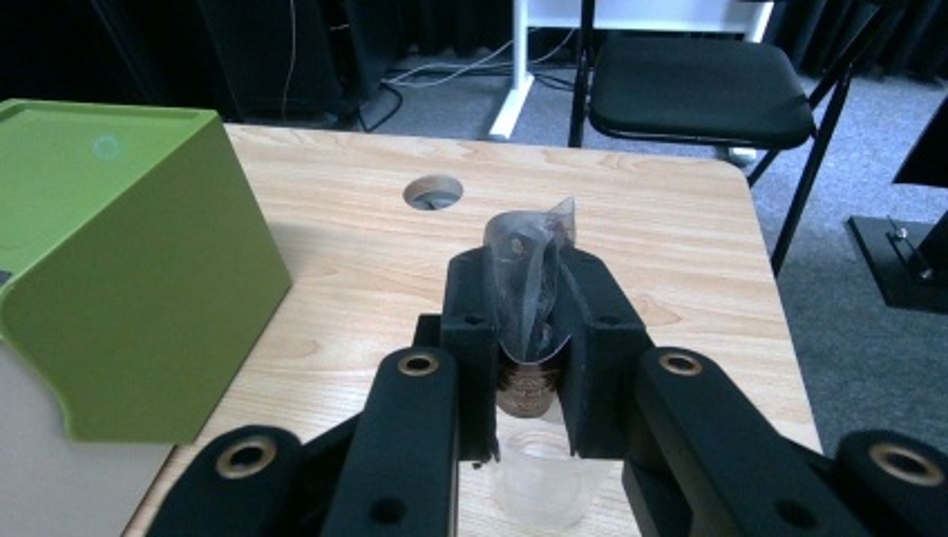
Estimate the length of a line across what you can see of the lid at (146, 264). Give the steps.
Actual size: about 17.1 cm
Edge pixels: (146, 108), (146, 441)
Size in the image = 441 - 108 = 333 px
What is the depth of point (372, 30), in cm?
165.8
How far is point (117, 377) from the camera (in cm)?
20.5
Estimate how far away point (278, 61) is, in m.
1.45
